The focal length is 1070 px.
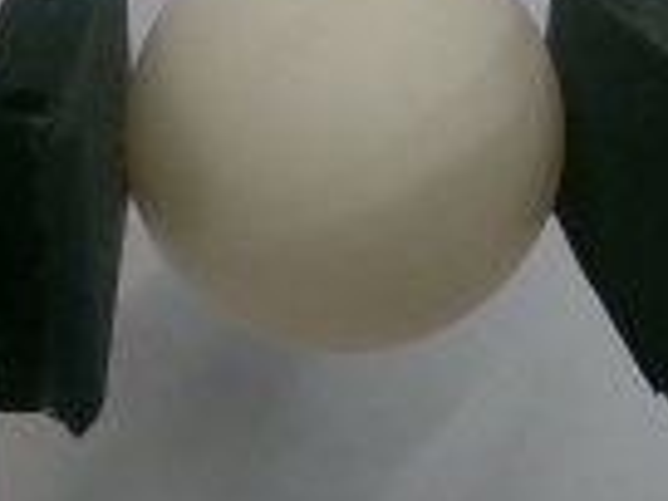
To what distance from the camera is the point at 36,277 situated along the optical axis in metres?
0.083

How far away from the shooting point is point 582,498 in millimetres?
148

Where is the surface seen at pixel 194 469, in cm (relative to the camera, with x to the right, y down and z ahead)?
(-1.8, 2.7, 13.7)

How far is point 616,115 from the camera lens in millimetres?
98

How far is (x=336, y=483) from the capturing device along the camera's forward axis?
0.140 metres

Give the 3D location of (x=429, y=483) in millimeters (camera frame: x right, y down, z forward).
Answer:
(12, 30, 143)

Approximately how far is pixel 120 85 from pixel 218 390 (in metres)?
0.049

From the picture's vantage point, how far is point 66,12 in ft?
0.312

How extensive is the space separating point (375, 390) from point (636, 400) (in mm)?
37

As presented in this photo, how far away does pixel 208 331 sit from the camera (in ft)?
0.467

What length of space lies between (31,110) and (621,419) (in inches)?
3.94

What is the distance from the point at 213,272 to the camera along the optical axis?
101 millimetres

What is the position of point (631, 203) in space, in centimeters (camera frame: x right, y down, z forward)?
(2.6, -0.4, 9.6)

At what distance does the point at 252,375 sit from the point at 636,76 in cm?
6.8

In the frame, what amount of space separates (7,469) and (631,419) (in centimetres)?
8.3

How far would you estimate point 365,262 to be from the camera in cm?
9.7

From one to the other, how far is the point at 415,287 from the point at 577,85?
2.6 centimetres

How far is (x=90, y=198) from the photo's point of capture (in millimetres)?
87
